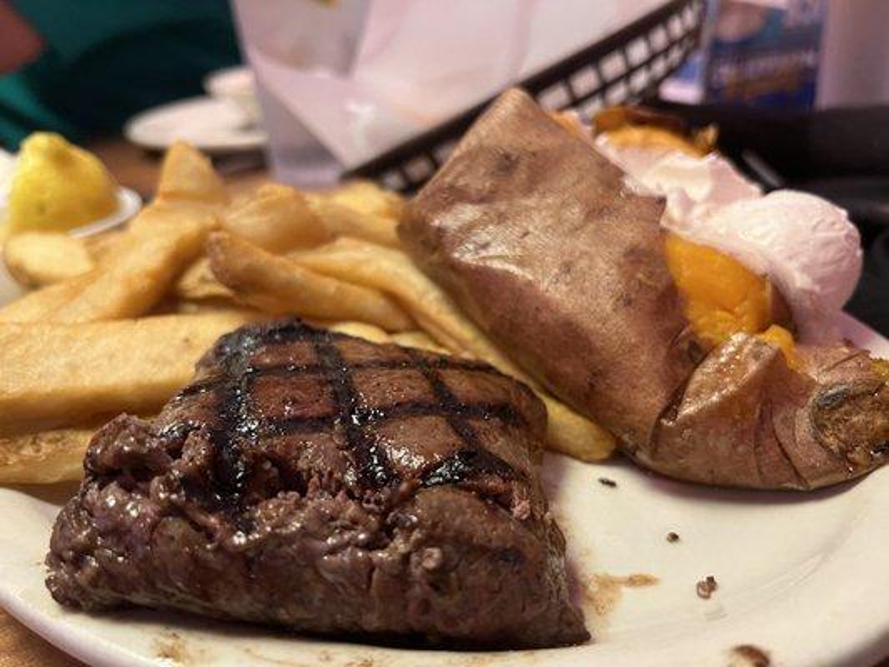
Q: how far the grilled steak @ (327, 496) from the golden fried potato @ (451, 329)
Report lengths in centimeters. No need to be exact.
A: about 8 centimetres
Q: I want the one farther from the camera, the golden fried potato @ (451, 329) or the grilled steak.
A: the golden fried potato
